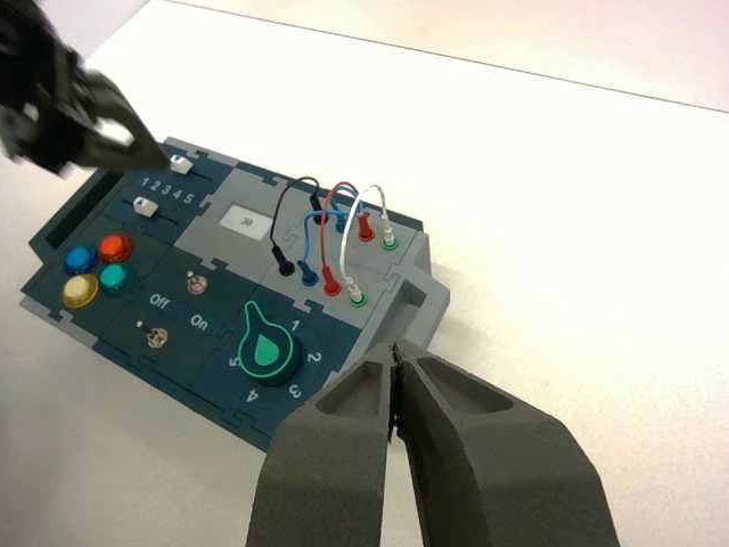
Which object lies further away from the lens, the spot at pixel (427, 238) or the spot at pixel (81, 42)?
spot at pixel (81, 42)
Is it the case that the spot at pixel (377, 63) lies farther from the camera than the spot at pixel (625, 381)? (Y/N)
Y
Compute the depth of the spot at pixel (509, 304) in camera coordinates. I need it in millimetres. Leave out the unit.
451
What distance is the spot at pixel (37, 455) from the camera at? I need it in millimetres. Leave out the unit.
448
